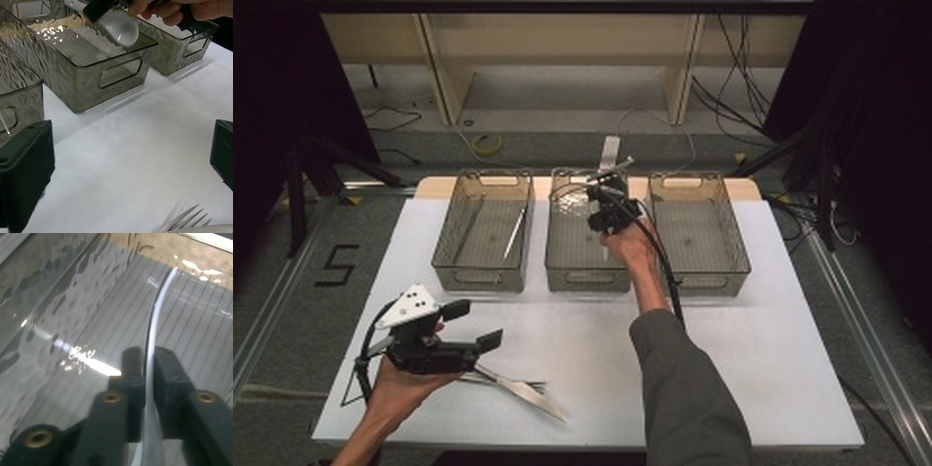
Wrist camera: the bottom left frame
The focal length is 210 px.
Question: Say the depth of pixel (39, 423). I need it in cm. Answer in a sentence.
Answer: The camera is separated from pixel (39, 423) by 19.2 cm.

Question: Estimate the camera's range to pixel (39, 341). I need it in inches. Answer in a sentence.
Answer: Looking through the camera, pixel (39, 341) is about 6.4 in away.

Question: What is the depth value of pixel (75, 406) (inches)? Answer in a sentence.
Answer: From where the picture was taken, pixel (75, 406) is about 7.6 in away.

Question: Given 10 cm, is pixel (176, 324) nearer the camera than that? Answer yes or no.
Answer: no

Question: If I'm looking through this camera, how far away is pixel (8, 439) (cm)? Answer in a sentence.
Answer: The z-distance from the camera to pixel (8, 439) is 18.5 cm.

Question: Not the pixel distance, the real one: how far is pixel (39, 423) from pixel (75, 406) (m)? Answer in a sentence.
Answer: Going straight from pixel (39, 423) to pixel (75, 406) covers 0.035 m.

